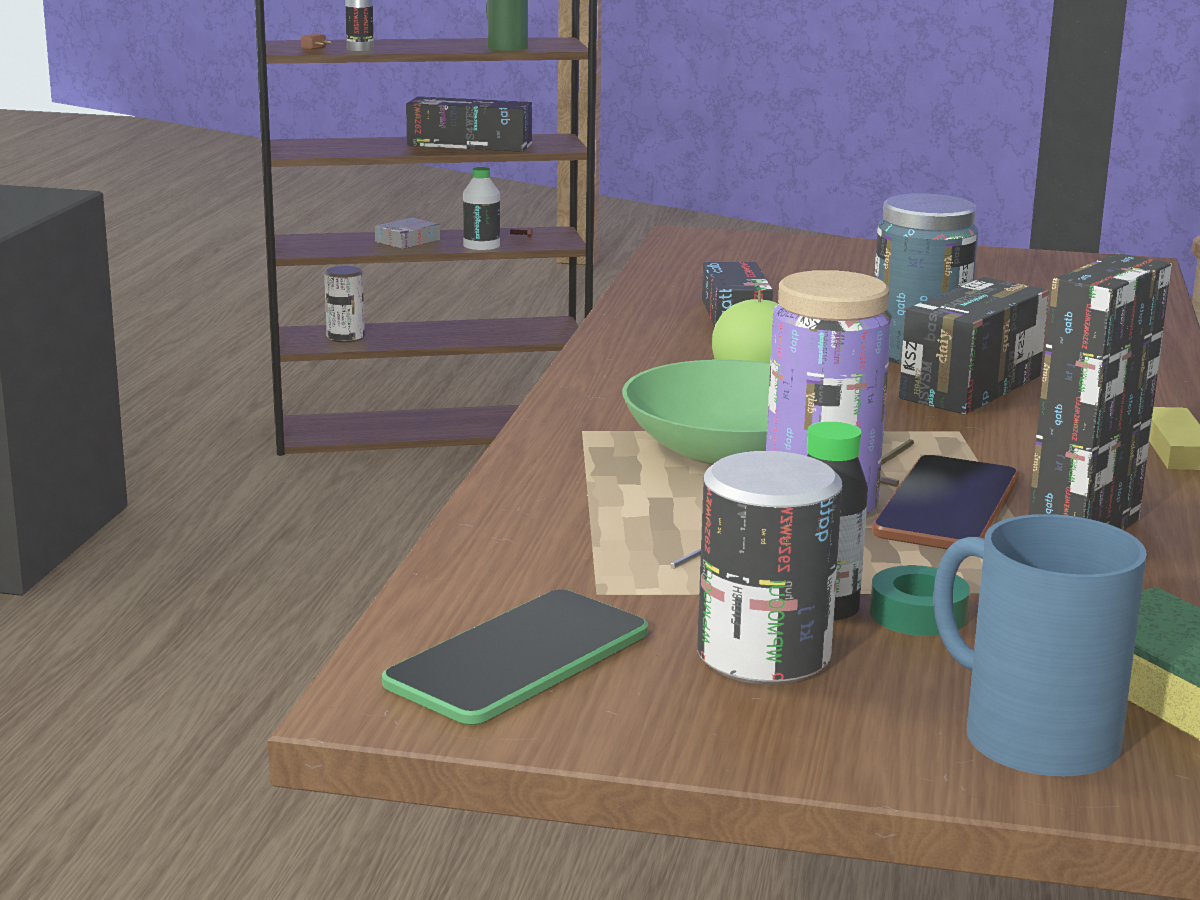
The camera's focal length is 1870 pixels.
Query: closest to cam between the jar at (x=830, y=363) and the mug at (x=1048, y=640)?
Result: The mug
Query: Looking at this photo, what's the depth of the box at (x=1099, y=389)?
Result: About 113.3 cm
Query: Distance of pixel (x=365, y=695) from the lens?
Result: About 99.1 cm
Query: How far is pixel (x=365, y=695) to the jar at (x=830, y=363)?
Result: About 37.4 cm
